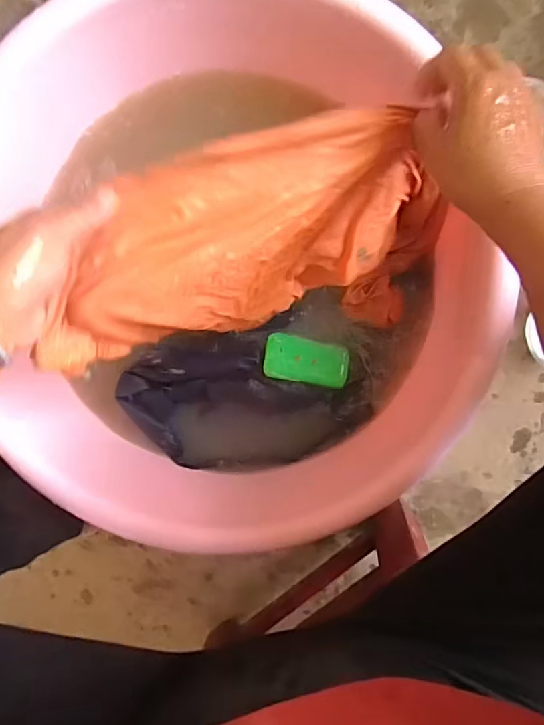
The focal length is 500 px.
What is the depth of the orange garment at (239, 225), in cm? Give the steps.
Endpoints: (68, 277), (445, 214)
Actual size ≈ 35.2 cm
Size in pixels = √((445 − 68)² + (277 − 214)²) = 382 px
Depth = focal length × actual size / size in pixels = 500 × 35.2 / 382 = 46.1 cm
